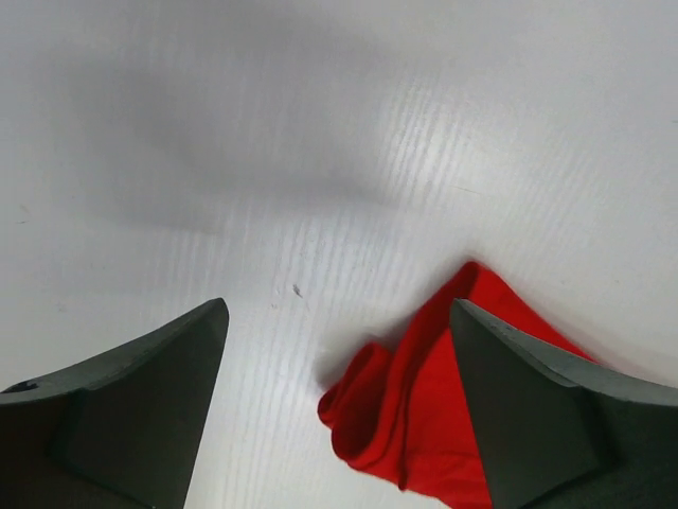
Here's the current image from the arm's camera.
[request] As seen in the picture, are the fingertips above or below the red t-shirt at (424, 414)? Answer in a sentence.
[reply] The fingertips appear above the red t-shirt at (424, 414) in the picture.
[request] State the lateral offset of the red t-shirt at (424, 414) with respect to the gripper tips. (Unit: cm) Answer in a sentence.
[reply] It's 4.2 centimeters to the right.
